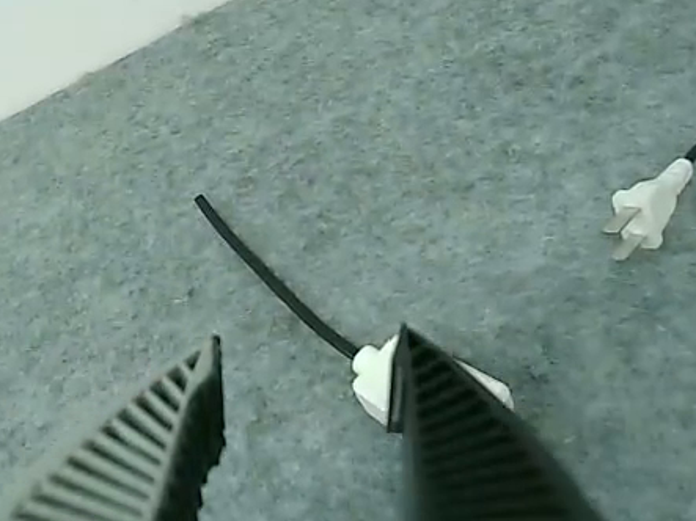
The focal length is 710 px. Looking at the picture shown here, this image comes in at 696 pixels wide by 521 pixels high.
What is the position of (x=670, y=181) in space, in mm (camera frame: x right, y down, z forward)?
(122, -30, 279)

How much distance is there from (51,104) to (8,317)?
0.176 metres

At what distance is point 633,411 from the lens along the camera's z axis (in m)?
0.242

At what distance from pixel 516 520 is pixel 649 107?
0.281 meters

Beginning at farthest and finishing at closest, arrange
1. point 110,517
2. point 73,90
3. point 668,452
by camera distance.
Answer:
point 73,90 → point 668,452 → point 110,517

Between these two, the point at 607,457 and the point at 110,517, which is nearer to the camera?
the point at 110,517

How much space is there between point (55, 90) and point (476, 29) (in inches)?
10.87

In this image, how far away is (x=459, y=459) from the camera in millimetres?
96

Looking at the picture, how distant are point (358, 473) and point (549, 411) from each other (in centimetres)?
6.8

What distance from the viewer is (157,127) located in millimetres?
408

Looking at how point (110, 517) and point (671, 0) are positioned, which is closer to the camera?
point (110, 517)

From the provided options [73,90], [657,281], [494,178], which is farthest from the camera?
[73,90]

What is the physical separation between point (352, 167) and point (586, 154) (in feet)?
0.346

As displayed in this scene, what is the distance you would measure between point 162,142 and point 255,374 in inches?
6.85

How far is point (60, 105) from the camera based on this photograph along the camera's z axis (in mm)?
449

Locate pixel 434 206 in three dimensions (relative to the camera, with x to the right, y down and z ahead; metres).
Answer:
(0.038, -0.024, 0.317)

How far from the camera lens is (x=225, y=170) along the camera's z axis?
1.209 feet

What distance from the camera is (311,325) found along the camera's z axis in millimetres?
290

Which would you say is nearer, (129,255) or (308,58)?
(129,255)

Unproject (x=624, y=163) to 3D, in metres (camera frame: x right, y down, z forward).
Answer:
(0.115, -0.041, 0.306)

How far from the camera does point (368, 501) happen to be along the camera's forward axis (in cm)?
24.5

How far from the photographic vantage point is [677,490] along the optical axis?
8.87 inches

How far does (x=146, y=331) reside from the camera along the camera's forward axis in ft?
1.030
